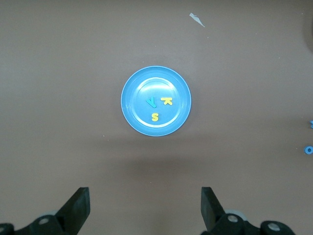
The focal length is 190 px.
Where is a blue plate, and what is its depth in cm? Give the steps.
Location: (156, 101)
Edges: (120, 101), (191, 101)
Apparent size = 191 - 120 = 71 px
Physical size ≈ 20.0 cm
Distance = focal length · physical size / apparent size = 190 · 20.0 / 71 = 53.5 cm
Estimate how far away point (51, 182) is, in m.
0.585
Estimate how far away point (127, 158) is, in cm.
57.6
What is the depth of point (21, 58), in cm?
54.4
